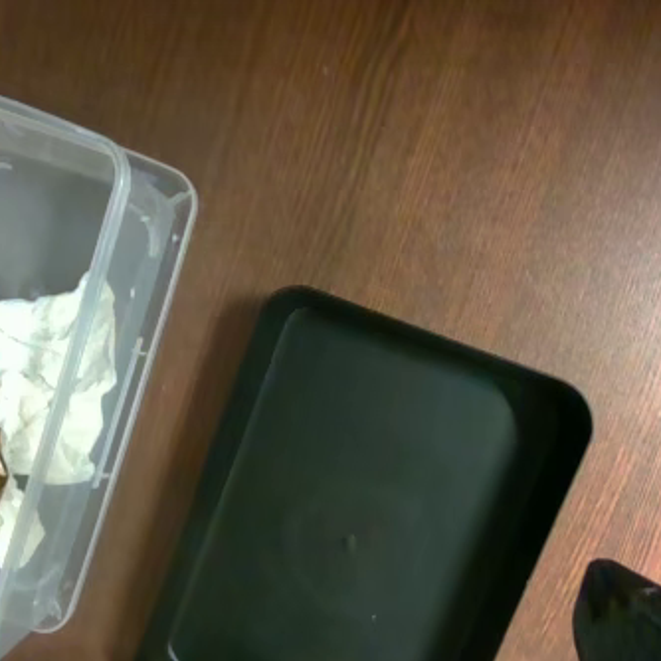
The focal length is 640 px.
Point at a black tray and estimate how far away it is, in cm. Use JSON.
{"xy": [396, 452], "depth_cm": 38.4}
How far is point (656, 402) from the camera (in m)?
0.356
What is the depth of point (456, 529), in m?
0.378
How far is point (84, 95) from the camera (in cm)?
42.5
